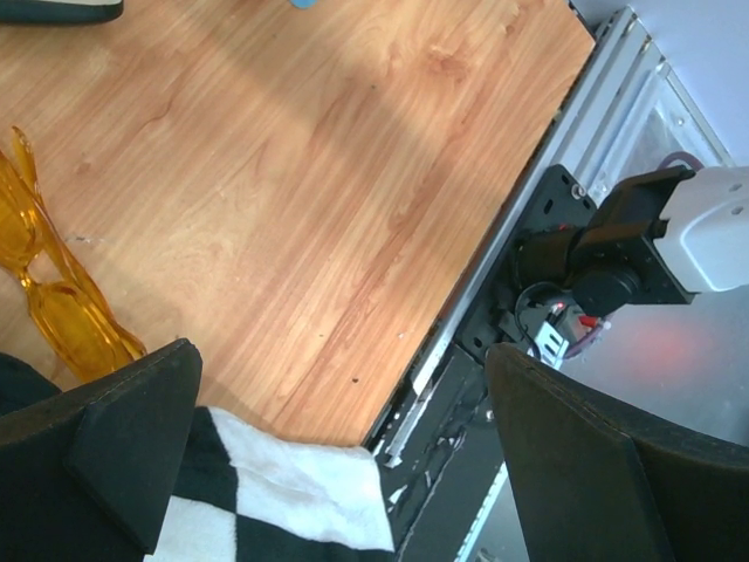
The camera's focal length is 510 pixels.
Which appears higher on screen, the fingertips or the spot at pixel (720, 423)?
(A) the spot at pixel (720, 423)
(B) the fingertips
B
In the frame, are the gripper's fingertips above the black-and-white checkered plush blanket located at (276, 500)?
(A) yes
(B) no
A
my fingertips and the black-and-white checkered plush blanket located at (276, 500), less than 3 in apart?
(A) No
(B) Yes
A
